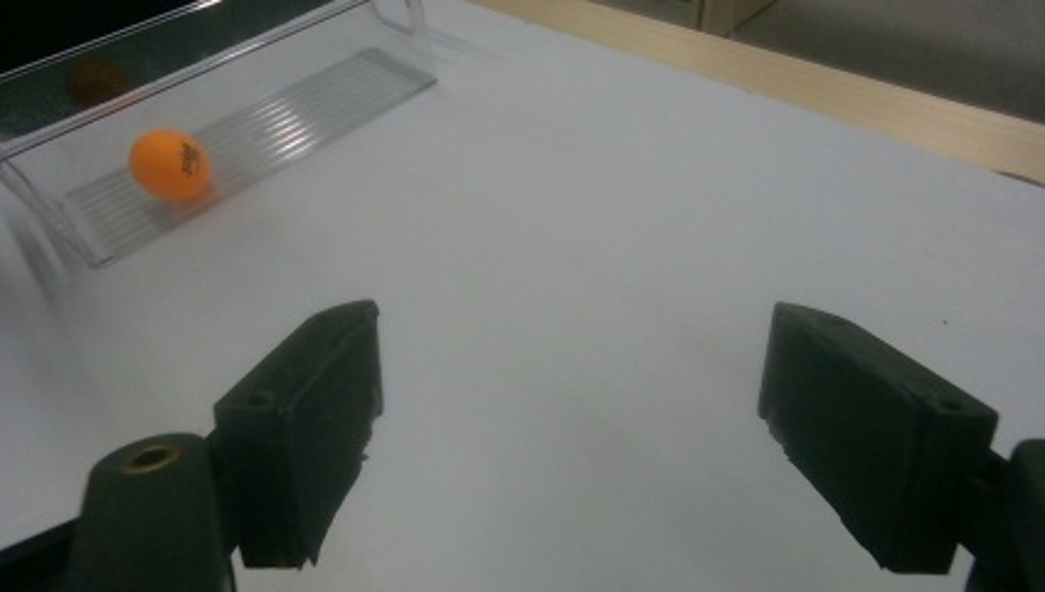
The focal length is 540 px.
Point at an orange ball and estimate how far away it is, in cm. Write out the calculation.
Location: (168, 161)
Opposite edges: (147, 189), (196, 141)
Size in pixels = √((196 - 147)² + (189 - 141)²) = 69 px
Actual size ≈ 3.9 cm
Distance = focal length × actual size / size in pixels = 540 × 3.9 / 69 = 30.5 cm
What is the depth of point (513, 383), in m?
0.227
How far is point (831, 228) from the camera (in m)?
0.268
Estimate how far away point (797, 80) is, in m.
0.389
